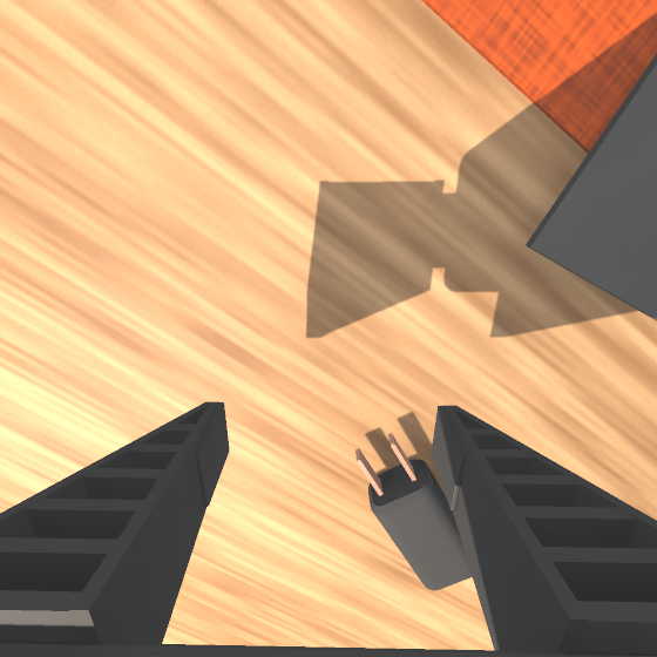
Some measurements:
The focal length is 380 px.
Q: How far are the fingers' ends from the plug?
A: ~6.1 cm
Q: How far are the fingers' ends from the spot at pixel column 100, row 4?
A: ~11.8 cm
Q: How far are the fingers' ends from the spot at pixel column 527, row 88?
A: ~10.0 cm
